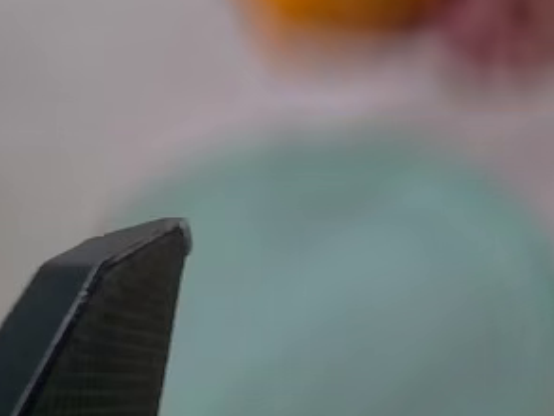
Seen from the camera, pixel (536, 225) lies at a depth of 338 mm.
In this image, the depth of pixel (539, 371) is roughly 282 mm.
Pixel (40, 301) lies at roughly 72 mm from the camera.
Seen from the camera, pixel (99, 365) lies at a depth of 73 mm.
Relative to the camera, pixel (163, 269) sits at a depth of 96 mm.
